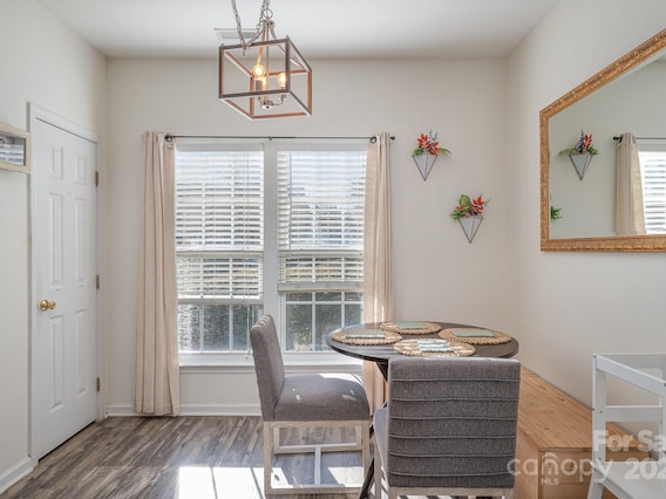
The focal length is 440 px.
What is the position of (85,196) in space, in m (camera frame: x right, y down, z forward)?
(-1.80, -0.39, 3.25)

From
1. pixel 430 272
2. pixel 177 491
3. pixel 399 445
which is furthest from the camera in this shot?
pixel 430 272

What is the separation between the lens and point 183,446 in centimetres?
293

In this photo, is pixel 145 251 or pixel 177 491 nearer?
pixel 177 491

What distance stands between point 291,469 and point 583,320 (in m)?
1.86

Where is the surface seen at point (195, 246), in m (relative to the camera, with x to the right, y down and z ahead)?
(-1.10, -0.02, 3.57)

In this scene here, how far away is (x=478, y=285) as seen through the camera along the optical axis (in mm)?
3516

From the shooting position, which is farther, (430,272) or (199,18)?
(430,272)

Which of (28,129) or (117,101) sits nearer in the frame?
(28,129)

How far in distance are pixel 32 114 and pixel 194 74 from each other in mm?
1250

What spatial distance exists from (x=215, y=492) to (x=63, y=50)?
294cm

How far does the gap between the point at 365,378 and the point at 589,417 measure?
62.5 inches

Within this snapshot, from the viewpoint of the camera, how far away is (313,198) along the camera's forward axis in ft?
11.6

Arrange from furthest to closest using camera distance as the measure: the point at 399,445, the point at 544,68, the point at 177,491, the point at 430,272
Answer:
the point at 430,272
the point at 544,68
the point at 177,491
the point at 399,445

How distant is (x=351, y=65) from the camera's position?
11.5 feet

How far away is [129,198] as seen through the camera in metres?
3.51

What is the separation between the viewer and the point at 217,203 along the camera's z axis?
3544 millimetres

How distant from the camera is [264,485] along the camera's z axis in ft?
7.74

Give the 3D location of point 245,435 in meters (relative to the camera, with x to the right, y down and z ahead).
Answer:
(-0.61, 1.29, 3.10)

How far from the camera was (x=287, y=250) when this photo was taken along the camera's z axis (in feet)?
11.6

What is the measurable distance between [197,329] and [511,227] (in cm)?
262

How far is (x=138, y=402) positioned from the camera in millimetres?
3429

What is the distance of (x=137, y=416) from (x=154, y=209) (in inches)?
63.4
